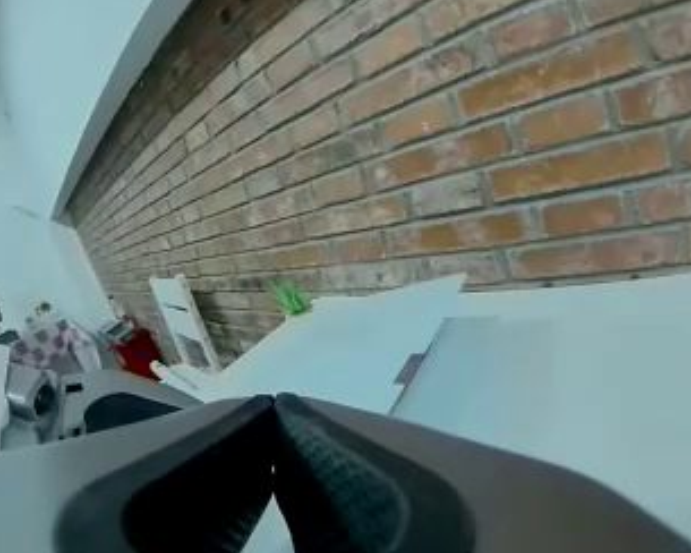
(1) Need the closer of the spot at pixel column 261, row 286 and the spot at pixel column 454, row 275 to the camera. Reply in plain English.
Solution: The spot at pixel column 454, row 275, by the look of it.
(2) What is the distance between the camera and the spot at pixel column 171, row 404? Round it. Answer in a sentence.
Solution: The camera is 21 centimeters from the spot at pixel column 171, row 404.
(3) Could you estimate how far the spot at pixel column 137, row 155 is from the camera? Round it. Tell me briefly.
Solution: Estimated at 98 centimeters.
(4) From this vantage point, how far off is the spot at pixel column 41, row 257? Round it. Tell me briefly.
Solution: Roughly 192 centimeters from the viewpoint.
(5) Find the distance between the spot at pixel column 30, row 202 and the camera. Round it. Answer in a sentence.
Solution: Its depth is about 183 centimeters.
